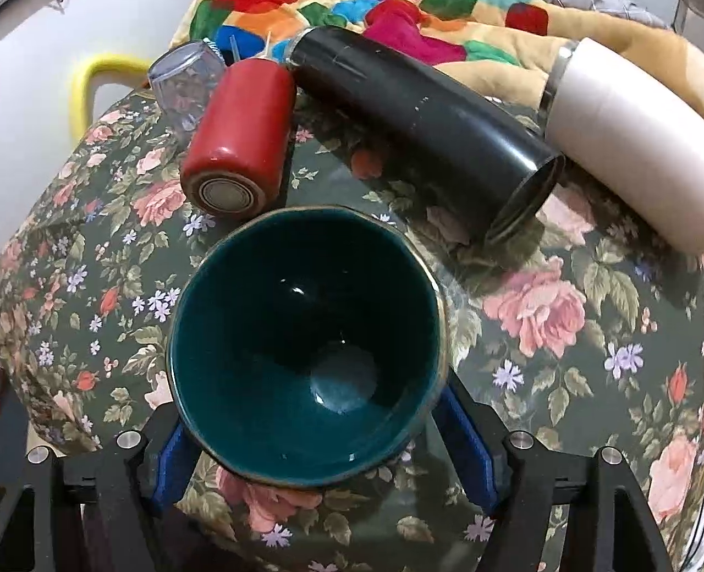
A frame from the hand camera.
Q: What's the straight distance from pixel (362,490) over to pixel (279,293), in millimeters? Return JSON.
A: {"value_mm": 100}
Q: What's the straight distance from pixel (56,320) over to pixel (290,378), in millimeters? Return JSON.
A: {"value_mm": 242}
Q: What's the straight distance from pixel (271,326) over to pixel (295,555), in millimeters? Return JSON.
A: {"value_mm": 117}
